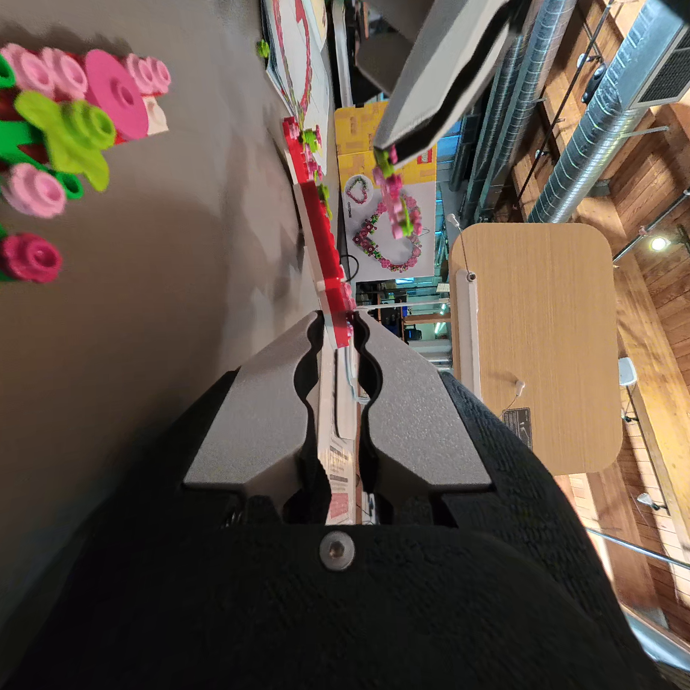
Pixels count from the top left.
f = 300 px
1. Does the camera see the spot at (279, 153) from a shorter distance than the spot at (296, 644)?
No.
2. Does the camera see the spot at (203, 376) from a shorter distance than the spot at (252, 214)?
Yes.
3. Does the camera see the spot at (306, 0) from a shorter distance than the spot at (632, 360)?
Yes.
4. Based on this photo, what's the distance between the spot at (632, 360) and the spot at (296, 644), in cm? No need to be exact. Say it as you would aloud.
Four hundred centimetres.
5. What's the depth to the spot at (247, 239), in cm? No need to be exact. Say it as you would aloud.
Fifteen centimetres.
